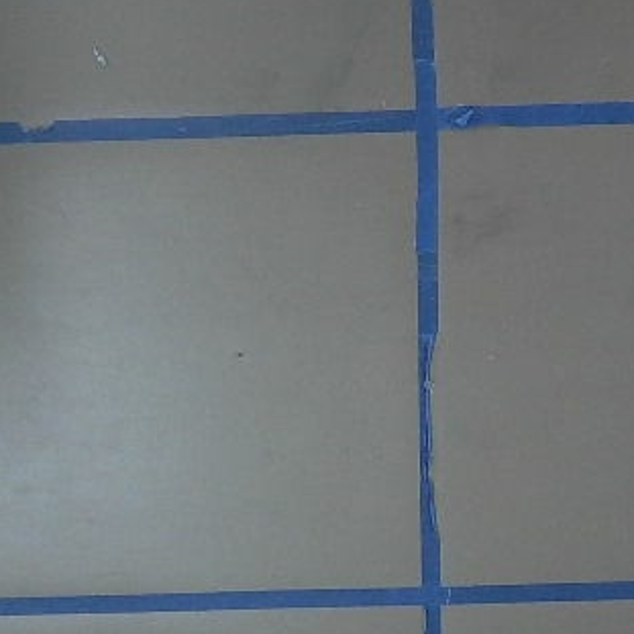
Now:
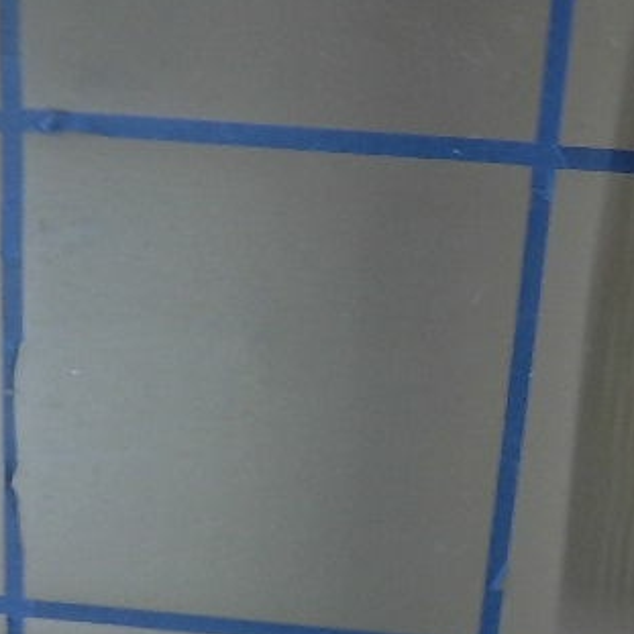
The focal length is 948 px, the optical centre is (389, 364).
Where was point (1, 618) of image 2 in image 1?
[418, 609]
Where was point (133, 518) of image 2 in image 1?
[547, 494]
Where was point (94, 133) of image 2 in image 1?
[508, 126]
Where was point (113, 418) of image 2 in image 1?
[527, 398]
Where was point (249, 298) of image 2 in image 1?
out of view
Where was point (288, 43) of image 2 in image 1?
out of view
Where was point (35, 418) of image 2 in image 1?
[451, 407]
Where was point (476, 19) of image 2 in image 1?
out of view
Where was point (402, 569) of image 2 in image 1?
out of view
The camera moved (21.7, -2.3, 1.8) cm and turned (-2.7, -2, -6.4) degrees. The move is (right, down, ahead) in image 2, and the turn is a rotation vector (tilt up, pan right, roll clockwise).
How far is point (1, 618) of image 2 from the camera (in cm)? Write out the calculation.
Match in image 1: (418, 609)
Lens distortion: small
Corrected for the turn = (418, 609) rotated by (2.7, 2, 6.4) degrees = (426, 566)
Disparity in x = 426 − 1 = 425 px
Pixels from centre = 426 − 389 = 37 px
Depth = (focal length × move right − pixels from centre × move ahead) / disparity = (948 × 21.7 − 37 × 1.8) / 425 = (20571.6 − 66.6) / 425 = 20505 / 425 = 48.2 cm
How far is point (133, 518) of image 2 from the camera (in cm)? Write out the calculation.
Match in image 1: (547, 494)
Lens distortion: small
Corrected for the turn = (547, 494) rotated by (2.7, 2, 6.4) degrees = (567, 468)
Disparity in x = 567 − 133 = 434 px
Pixels from centre = 567 − 389 = 178 px
Depth = (focal length × move right − pixels from centre × move ahead) / disparity = (948 × 21.7 − 178 × 1.8) / 434 = (20571.6 − 320.4) / 434 = 20251.2 / 434 = 46.7 cm
